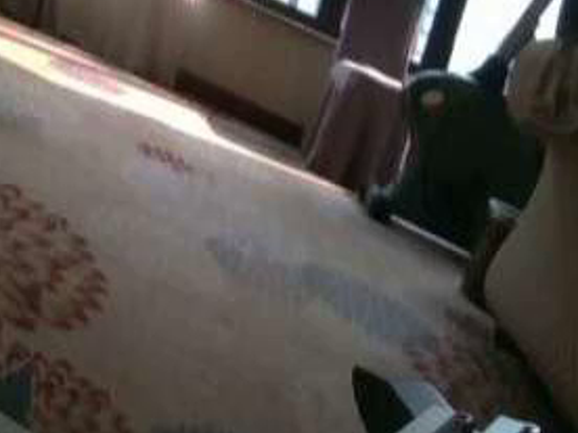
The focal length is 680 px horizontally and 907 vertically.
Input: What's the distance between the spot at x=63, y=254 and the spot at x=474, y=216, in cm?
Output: They're about 210.0 cm apart.
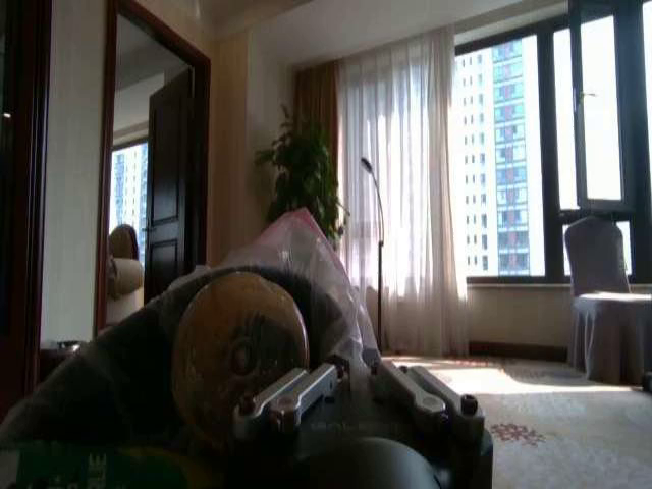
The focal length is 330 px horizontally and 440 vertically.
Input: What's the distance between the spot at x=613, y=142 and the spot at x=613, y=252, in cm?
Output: They're about 73.2 cm apart.
